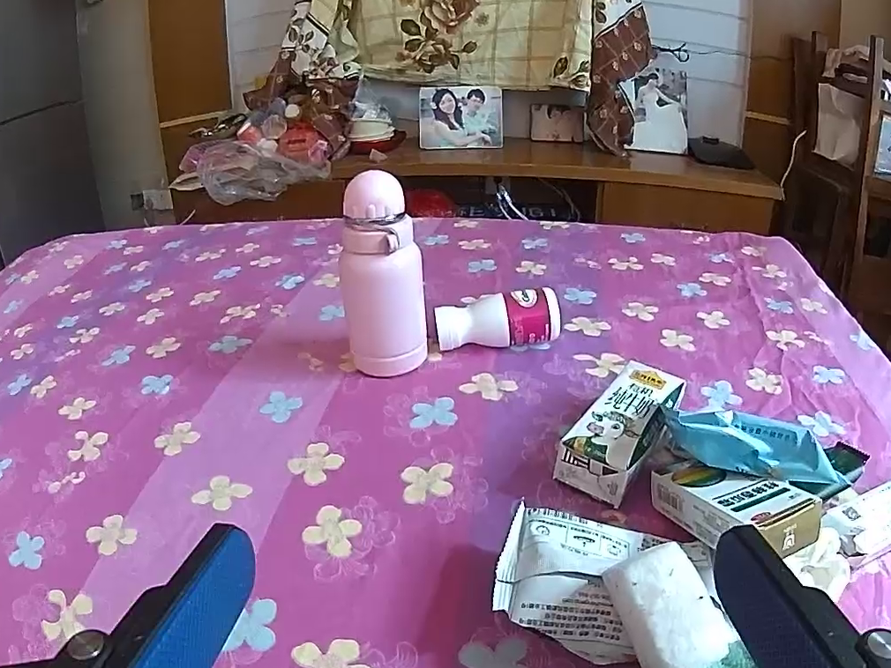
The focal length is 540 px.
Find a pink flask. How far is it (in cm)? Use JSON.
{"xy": [381, 263], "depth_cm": 40.2}
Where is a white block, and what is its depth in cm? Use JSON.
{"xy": [680, 634], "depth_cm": 19.2}
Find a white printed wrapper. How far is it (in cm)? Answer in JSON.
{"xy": [552, 562], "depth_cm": 24.8}
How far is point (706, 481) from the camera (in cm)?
29.0
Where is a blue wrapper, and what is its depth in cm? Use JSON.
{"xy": [724, 439], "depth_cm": 28.2}
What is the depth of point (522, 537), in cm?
27.2
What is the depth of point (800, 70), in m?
1.321
